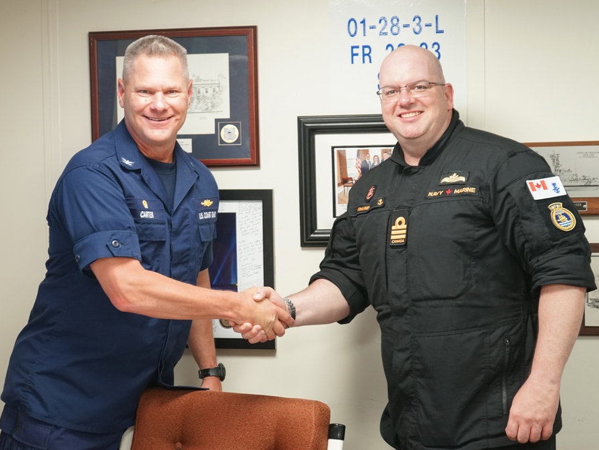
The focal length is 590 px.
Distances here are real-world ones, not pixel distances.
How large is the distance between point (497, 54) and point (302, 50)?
28.9 inches

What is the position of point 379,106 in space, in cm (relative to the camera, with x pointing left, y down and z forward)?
(-30, -45, 228)

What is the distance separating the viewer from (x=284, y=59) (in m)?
2.29

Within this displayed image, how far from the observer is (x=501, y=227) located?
169 cm

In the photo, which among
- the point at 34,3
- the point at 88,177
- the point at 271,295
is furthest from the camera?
the point at 34,3

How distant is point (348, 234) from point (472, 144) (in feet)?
1.67

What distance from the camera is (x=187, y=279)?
6.16 feet

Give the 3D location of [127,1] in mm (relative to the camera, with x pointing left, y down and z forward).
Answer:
(680, -883, 2334)

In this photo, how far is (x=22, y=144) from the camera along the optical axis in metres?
2.38

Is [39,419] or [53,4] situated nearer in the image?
[39,419]

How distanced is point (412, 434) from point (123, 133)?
1.27m

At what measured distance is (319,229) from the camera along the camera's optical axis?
90.8 inches

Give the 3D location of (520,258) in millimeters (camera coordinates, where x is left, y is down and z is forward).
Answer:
(-626, 95, 1693)

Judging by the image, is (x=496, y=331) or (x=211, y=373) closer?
(x=496, y=331)

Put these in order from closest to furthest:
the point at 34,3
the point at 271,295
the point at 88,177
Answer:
1. the point at 88,177
2. the point at 271,295
3. the point at 34,3

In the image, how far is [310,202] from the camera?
229cm

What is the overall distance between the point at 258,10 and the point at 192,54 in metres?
0.31

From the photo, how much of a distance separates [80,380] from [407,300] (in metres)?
1.00

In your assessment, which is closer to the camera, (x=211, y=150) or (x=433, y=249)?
(x=433, y=249)

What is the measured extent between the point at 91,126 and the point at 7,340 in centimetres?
94

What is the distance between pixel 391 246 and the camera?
1830 millimetres

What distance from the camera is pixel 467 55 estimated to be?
7.34 feet

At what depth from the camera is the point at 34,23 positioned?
236 cm
